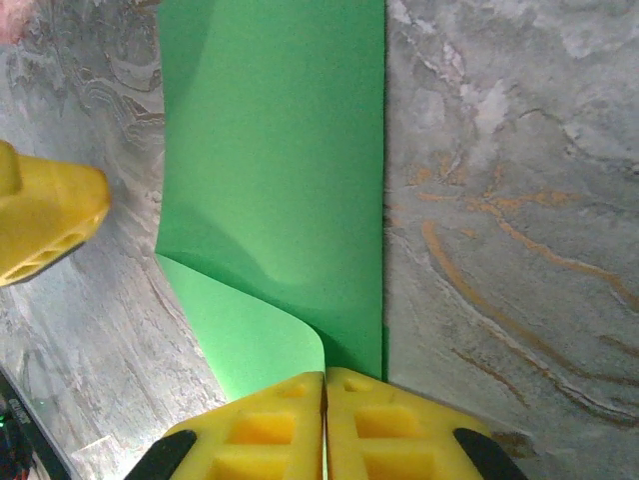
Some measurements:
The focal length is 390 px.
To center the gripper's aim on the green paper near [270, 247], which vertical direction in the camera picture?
Up.

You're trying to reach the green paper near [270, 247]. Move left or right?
Left.

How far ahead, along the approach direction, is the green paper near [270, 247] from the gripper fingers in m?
0.04m.

